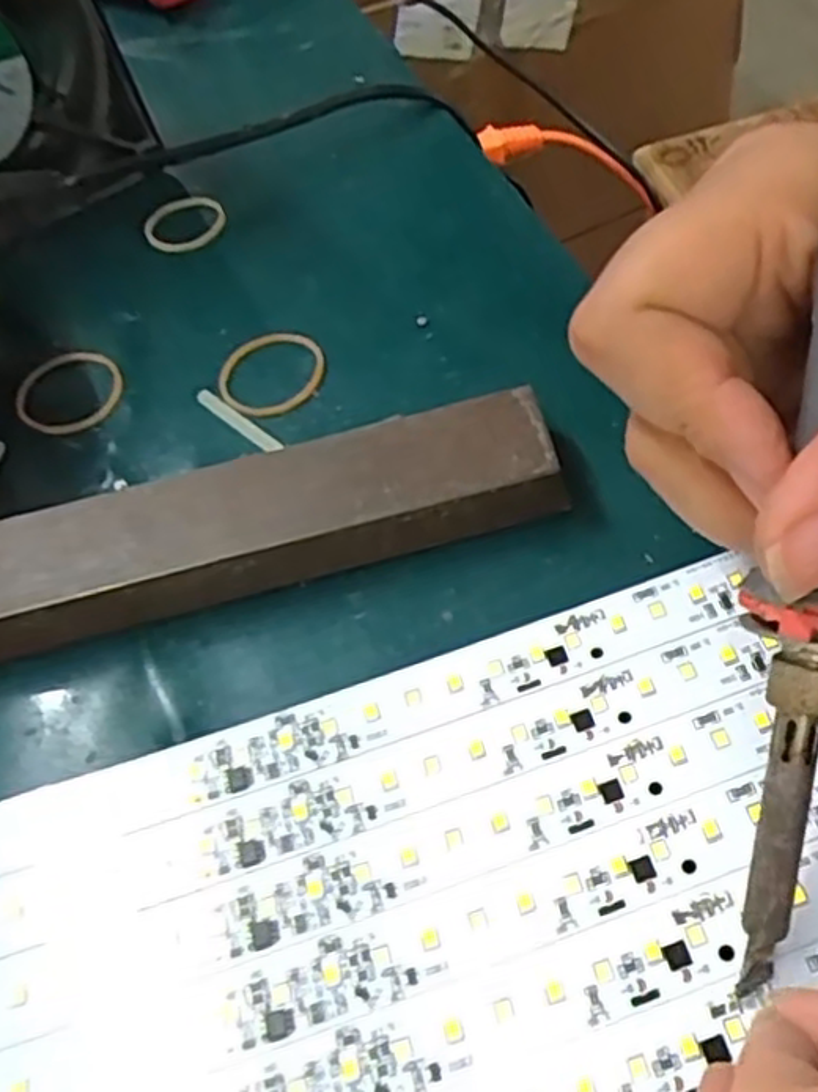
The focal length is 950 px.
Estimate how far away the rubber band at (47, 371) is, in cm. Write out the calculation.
Endpoints: (15, 393), (124, 393)
True size ≈ 3.4 cm
Size in the image = 124 − 15 = 109 px
Distance from the camera = focal length × true size ÷ size in the image = 950 × 3.4 ÷ 109 = 29.6 cm
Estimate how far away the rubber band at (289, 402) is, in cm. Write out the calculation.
Endpoints: (217, 377), (325, 376)
True size ≈ 3.4 cm
Size in the image = √((325 − 217)² + (377 − 376)²) = 108 px
Distance from the camera = focal length × true size ÷ size in the image = 950 × 3.4 ÷ 108 = 29.9 cm
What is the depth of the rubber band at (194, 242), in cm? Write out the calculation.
Endpoints: (144, 236), (226, 214)
True size ≈ 3.1 cm
Size in the image = √((226 − 144)² + (236 − 214)²) = 85 px
Distance from the camera = focal length × true size ÷ size in the image = 950 × 3.1 ÷ 85 = 34.6 cm
